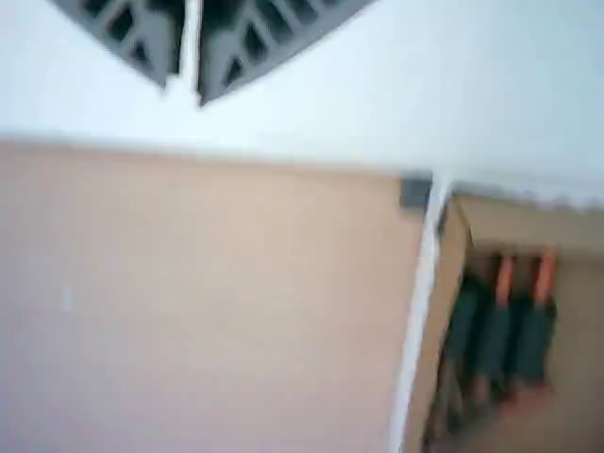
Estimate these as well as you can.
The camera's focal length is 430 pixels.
What distance separates the spot at pixel (430, 27) from the camera? -> The depth is 32.3 cm.
what depth is the spot at pixel (476, 146) at -> Roughly 33.5 cm from the viewpoint.
If I'm looking through this camera, how far away is the spot at pixel (196, 362)? -> The depth is 35.6 cm.
What's the distance between the spot at pixel (476, 146) and the spot at pixel (19, 358)? -> The distance is about 40.5 cm.
Depth reading at the spot at pixel (278, 391)? -> It's about 35.2 cm away.
distance camera the spot at pixel (309, 213) -> Roughly 35.6 cm.
depth from camera for the spot at pixel (19, 358) -> Its depth is about 35.1 cm.
What is the distance between the camera and the spot at pixel (243, 187)? -> Depth: 35.5 cm.
